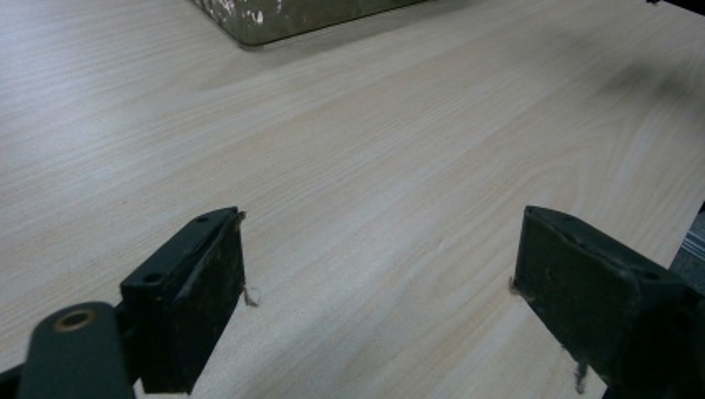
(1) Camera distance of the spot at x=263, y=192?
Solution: 17.4 cm
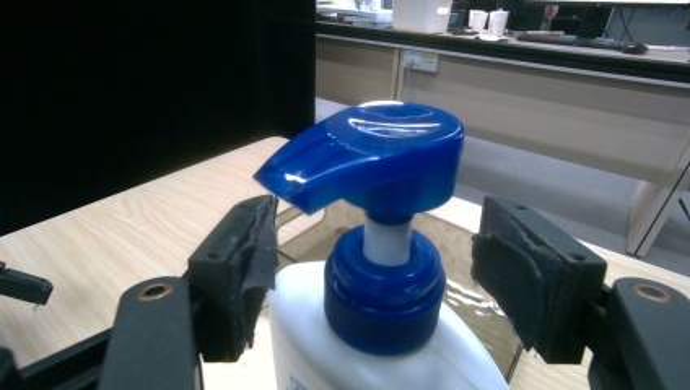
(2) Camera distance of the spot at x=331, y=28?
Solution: 138.7 cm
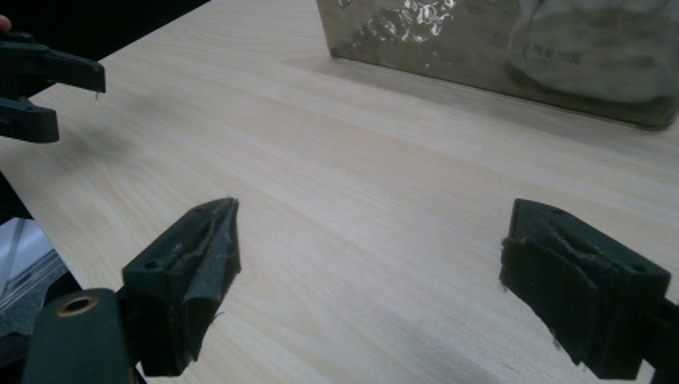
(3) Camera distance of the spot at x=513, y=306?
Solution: 14.5 cm
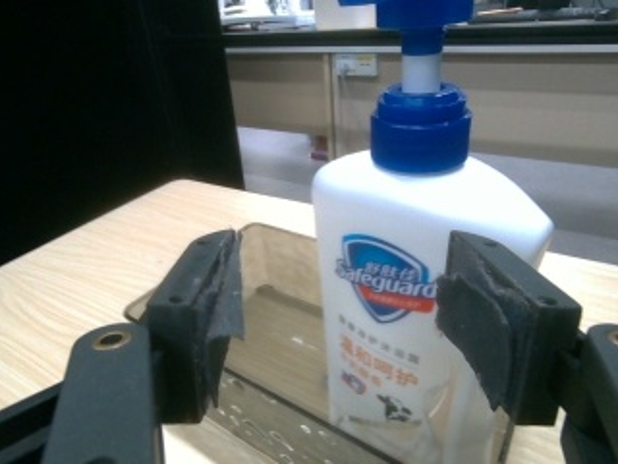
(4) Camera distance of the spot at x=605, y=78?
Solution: 123.9 cm
